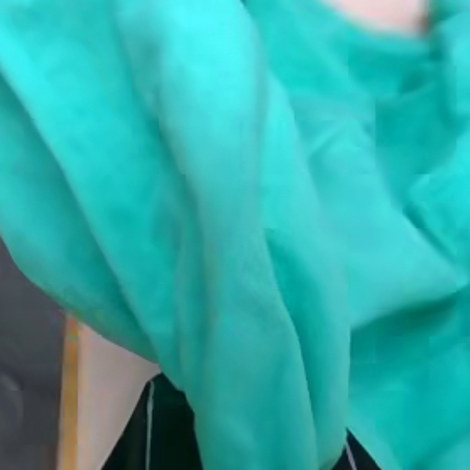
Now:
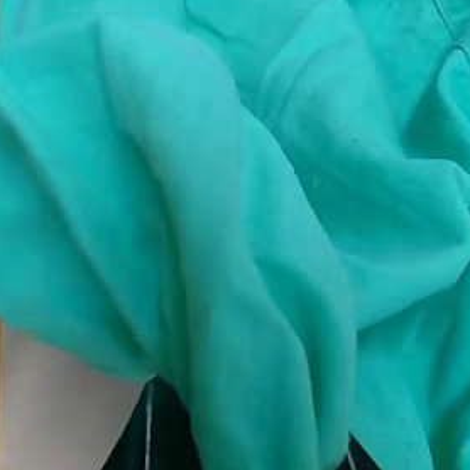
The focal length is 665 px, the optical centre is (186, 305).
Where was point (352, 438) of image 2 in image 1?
on the gripper
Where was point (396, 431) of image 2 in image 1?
out of view
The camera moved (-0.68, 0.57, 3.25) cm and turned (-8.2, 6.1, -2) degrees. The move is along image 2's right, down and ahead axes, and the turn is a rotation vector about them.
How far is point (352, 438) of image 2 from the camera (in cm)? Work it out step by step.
Match in image 1: it moves with the camera, so can't triangulate
Estimated depth ≈ 7.0 cm
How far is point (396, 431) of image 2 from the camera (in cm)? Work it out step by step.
Match in image 1: out of view, so can't triangulate
Estimated depth ≈ 10.5 cm
